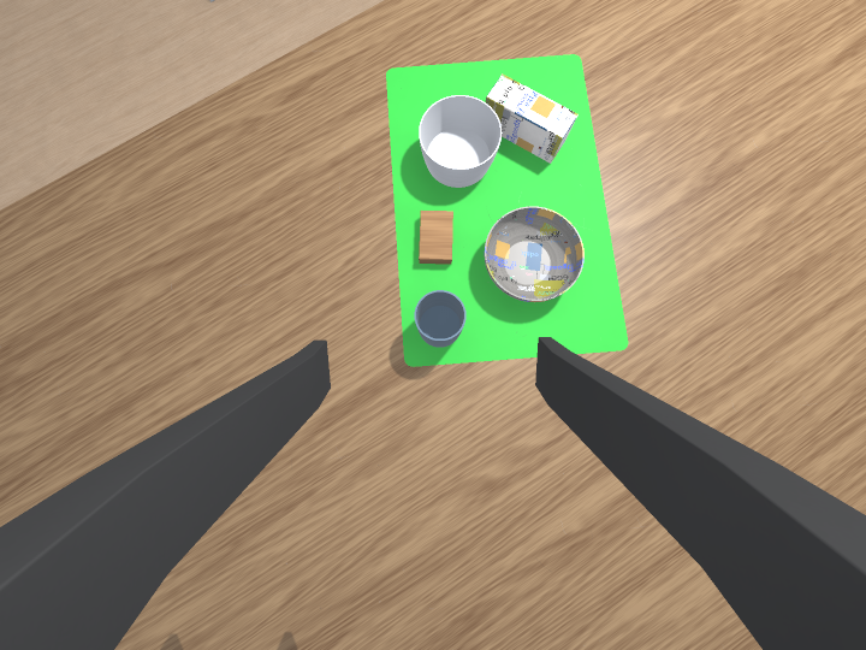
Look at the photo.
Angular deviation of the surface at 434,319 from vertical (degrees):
90
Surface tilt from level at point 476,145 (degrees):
1
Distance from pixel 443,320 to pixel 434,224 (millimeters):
121
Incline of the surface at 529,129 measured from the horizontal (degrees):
89
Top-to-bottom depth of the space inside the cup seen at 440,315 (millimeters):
63
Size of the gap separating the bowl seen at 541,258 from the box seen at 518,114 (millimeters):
85
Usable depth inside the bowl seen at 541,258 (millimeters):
36
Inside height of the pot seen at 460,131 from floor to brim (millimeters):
50
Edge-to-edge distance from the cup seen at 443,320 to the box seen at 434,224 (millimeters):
53
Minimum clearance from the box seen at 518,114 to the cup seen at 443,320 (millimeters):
236
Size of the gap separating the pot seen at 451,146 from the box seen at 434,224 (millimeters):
38
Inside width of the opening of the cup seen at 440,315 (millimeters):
52
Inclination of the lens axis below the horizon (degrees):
80
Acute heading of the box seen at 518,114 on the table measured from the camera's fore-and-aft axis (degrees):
54
